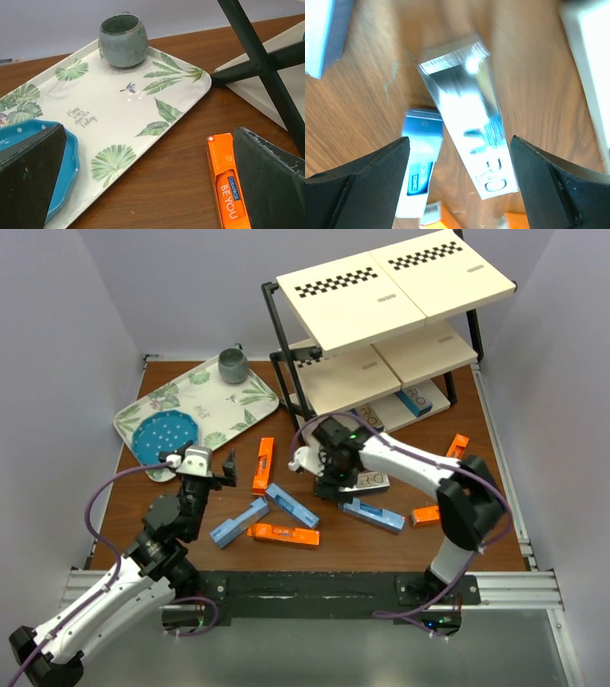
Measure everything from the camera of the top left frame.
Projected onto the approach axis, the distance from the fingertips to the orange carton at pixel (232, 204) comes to 44 mm.
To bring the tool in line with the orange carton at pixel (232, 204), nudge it right.
